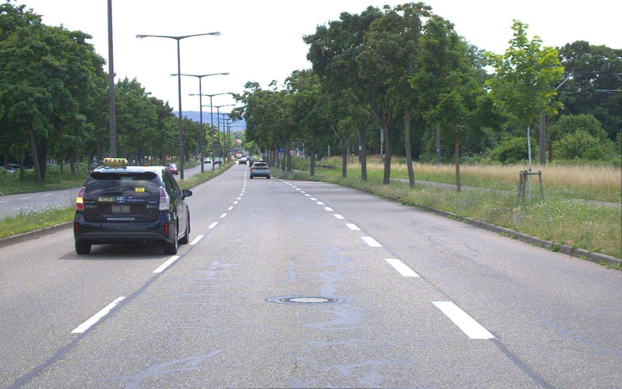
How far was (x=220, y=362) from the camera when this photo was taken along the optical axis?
29.2 feet

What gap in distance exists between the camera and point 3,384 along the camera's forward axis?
795cm

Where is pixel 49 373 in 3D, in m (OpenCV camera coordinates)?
(-1.95, 1.37, 8.33)

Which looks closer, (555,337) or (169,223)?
(555,337)

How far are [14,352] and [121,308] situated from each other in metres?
2.98

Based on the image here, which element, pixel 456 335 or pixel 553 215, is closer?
pixel 456 335

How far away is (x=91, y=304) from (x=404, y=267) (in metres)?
6.36

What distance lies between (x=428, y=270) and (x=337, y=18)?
5137 centimetres

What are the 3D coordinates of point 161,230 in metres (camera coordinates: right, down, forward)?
(-2.40, 0.65, 18.09)

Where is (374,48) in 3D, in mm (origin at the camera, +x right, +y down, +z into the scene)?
(3811, -8154, 64265)

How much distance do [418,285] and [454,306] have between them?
88.9 inches

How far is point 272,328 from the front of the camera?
10.9 metres

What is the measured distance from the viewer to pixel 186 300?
511 inches

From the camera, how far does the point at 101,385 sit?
785 centimetres

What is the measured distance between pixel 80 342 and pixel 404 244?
44.2ft

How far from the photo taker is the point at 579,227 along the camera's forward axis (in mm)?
22572

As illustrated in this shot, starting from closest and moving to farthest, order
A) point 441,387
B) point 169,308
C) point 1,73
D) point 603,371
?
point 441,387 → point 603,371 → point 169,308 → point 1,73

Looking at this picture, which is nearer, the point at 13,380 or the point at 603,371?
the point at 13,380

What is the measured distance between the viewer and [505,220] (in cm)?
2800

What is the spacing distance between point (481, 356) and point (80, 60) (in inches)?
2891

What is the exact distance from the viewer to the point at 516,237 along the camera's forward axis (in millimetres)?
24672

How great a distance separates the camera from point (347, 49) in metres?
69.3

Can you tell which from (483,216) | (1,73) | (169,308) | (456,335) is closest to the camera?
(456,335)
